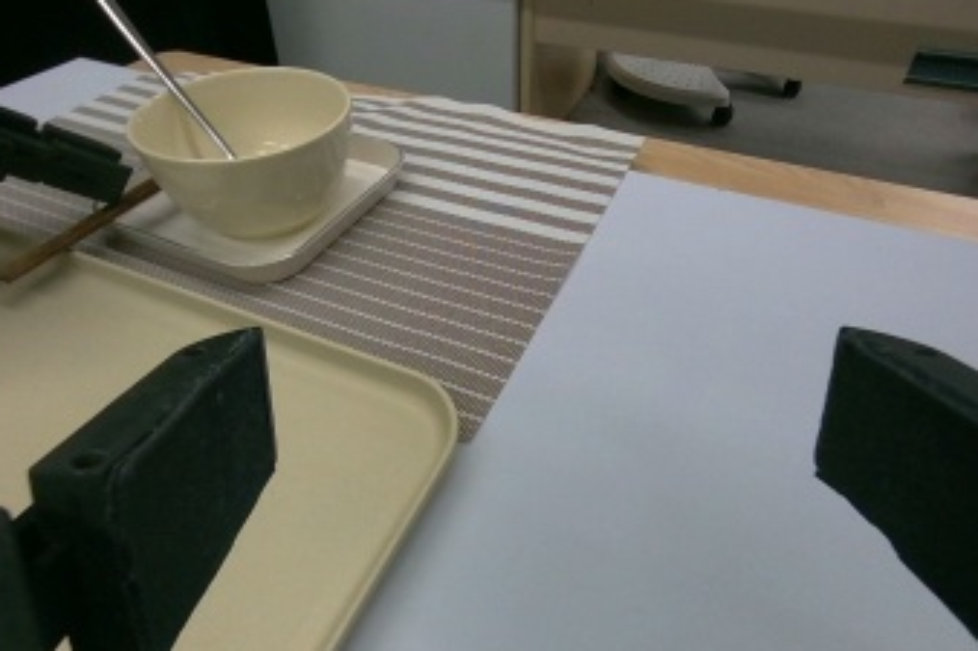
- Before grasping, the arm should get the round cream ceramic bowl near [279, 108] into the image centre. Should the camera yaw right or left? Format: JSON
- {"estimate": "left"}
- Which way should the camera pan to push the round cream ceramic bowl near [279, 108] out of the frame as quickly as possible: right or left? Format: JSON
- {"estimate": "right"}
